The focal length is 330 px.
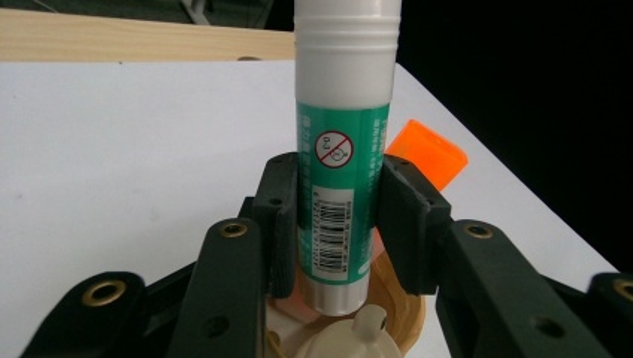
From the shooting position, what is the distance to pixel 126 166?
199mm

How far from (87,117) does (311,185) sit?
7.58 inches

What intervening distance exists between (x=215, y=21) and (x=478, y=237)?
1.756 metres

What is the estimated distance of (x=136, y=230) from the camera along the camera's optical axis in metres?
0.178

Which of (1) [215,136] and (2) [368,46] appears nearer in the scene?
(2) [368,46]

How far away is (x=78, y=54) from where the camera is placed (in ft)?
0.886

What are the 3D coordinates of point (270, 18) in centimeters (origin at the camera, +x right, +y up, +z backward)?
(-18.4, 65.0, -130.4)

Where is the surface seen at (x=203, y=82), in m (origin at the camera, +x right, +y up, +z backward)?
(-0.098, 0.084, -0.280)

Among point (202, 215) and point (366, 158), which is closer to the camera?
point (366, 158)

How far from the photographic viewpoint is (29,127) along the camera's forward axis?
0.189 meters

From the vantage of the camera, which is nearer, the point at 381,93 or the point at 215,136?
the point at 381,93

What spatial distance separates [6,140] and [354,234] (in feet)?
0.671

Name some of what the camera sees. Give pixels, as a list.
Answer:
- small wooden cup [406,313]
- orange highlighter [429,152]

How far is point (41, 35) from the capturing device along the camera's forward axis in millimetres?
266

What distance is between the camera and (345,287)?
0.351 feet

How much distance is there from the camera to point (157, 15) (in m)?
1.391

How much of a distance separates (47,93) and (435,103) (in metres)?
0.432

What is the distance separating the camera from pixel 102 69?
0.791 ft
